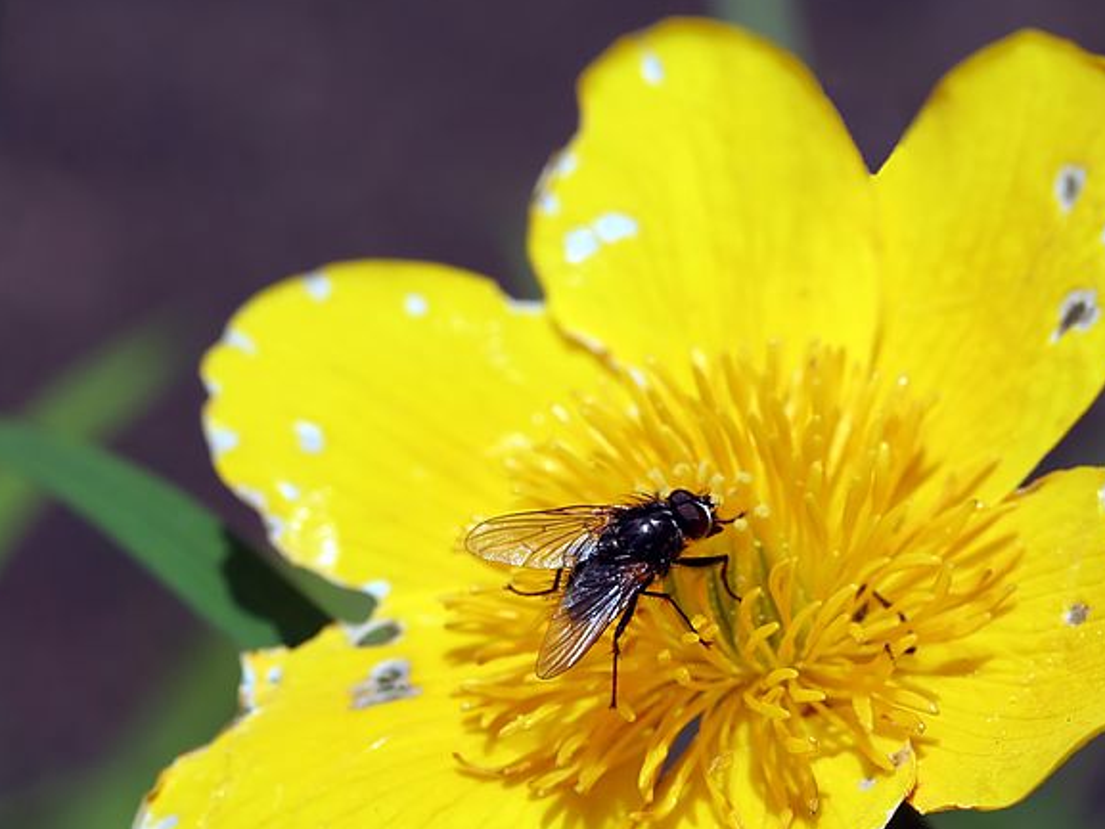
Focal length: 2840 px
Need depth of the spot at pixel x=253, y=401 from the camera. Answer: 10 cm
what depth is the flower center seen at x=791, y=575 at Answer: 9 cm
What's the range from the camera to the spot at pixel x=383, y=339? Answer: 10 cm
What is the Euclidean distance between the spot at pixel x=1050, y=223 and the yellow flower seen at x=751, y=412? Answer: 1 cm
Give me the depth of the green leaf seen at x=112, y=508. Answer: 10 cm
